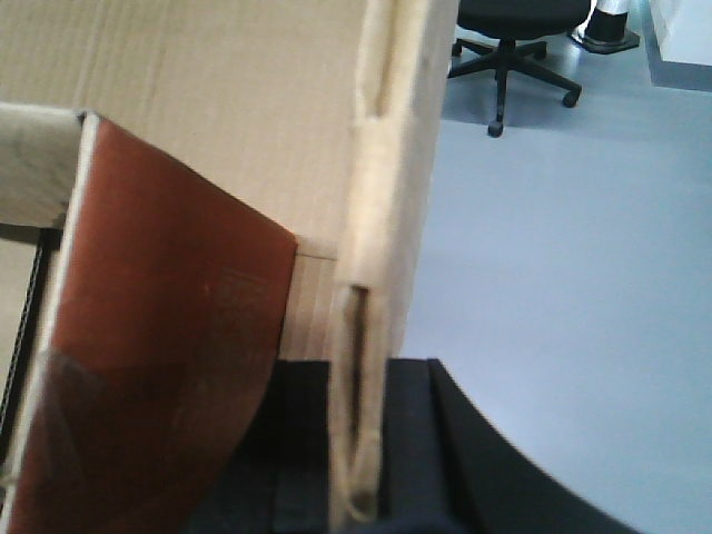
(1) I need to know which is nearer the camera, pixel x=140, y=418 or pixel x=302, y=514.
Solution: pixel x=302, y=514
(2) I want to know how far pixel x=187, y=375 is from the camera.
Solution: 207 mm
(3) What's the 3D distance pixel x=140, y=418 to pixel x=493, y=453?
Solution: 137 mm
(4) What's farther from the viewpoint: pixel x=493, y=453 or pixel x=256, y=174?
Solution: pixel x=256, y=174
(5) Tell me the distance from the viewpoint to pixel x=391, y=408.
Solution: 90 mm
